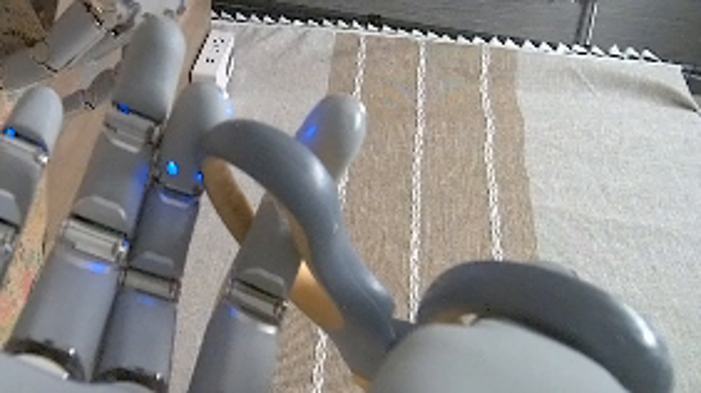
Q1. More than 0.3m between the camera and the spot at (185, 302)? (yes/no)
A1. Yes

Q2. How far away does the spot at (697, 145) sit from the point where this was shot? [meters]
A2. 1.066m

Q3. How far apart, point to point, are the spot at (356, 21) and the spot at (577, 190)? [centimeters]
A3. 54.2cm

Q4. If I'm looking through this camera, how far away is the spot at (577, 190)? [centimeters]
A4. 94.2cm

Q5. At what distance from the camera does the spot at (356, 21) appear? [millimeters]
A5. 1224mm

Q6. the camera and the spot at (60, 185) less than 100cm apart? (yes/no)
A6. Yes

